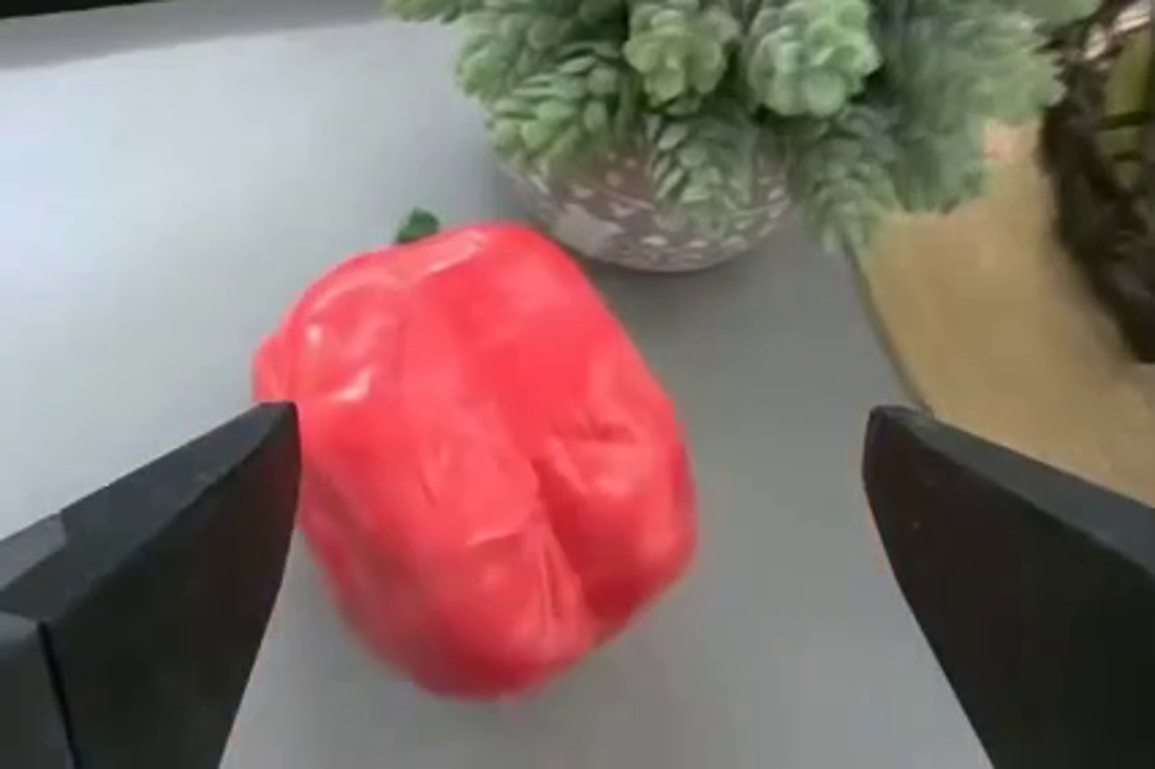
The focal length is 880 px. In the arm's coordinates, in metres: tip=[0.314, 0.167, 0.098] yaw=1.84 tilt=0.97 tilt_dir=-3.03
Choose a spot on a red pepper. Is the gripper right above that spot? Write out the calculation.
Red pepper: at (476, 457)
Spot straight below the gripper: (520, 538)
Gap right in the image ≈ -0.008 m
Gap up in the image ≈ 0.012 m
Image right, in the arm's axes = (cos(yaw), sin(yaw)) = (cos(1.84), sin(1.84)) = (-0.266, 0.964)
Image up, in the arm's axes = (-sin(yaw), cos(yaw)) = (-0.964, -0.266)
Move = gap right · image right + gap up · image up = -0.008 · (-0.266, 0.964) + 0.012 · (-0.964, -0.266) = (-0.009, -0.011) m
Goal = tip + move = (0.314, 0.167) + (-0.009, -0.011) = (0.305, 0.156) m
Length of the move = √((-0.009)² + (-0.011)²) = 0.014 m
Lined up (within 0.02 m)? 0.014 < 0.02, so yes
